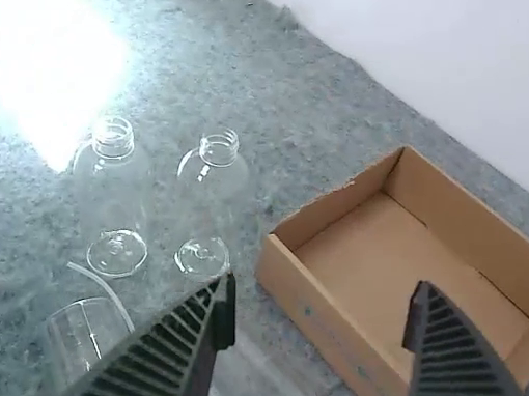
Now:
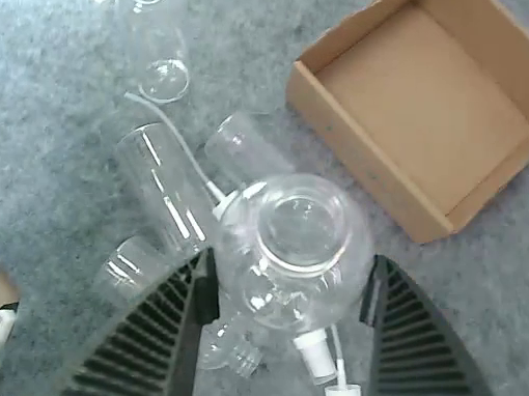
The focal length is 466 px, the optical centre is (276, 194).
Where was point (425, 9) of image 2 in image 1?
[395, 199]
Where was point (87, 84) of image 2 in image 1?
[25, 252]
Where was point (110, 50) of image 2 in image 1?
[61, 218]
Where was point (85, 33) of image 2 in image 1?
[35, 200]
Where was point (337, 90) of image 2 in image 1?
[312, 271]
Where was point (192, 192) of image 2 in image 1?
hidden
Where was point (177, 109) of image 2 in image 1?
[129, 285]
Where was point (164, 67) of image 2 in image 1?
[119, 239]
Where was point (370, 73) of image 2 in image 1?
[346, 255]
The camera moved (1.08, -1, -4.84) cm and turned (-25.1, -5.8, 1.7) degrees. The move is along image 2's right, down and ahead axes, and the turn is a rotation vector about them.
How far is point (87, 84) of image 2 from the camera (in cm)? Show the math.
Same point in image 1: (25, 252)
Lens distortion: small
Corrected for the turn = (25, 252) rotated by (25.1, 5.8, -1.7) degrees = (74, 52)
Parallax in y = 52 − 84 = -32 px
Pixels from centre = 52 − 194 = -142 px
Depth = (focal length × move down − pixels from centre × move ahead) ÷ parallax = (466 × (-1) − (-142) × (-4.84)) ÷ (-32) = (-466 − 687.28) ÷ (-32) = -1153.28 ÷ (-32) = 36.0 cm
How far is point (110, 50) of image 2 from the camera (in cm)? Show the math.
Same point in image 1: (61, 218)
Lens distortion: small
Corrected for the turn = (61, 218) rotated by (25.1, 5.8, -1.7) degrees = (101, 14)
Parallax in y = 14 − 50 = -36 px
Pixels from centre = 14 − 194 = -180 px
Depth = (focal length × move down − pixels from centre × move ahead) ÷ parallax = (466 × (-1) − (-180) × (-4.84)) ÷ (-36) = (-466 − 871.2) ÷ (-36) = -1337.2 ÷ (-36) = 37.1 cm
